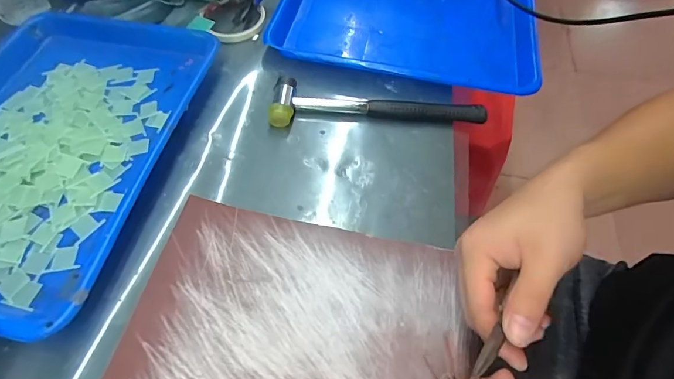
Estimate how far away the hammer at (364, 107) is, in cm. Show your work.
Edges: (269, 106), (483, 106)
Real span across the line of sight ≈ 24.3 cm
Span in the image = 483 − 269 = 214 px
Focal length ≈ 410 px
Depth = focal length × real span / span in the image = 410 × 24.3 / 214 = 46.6 cm
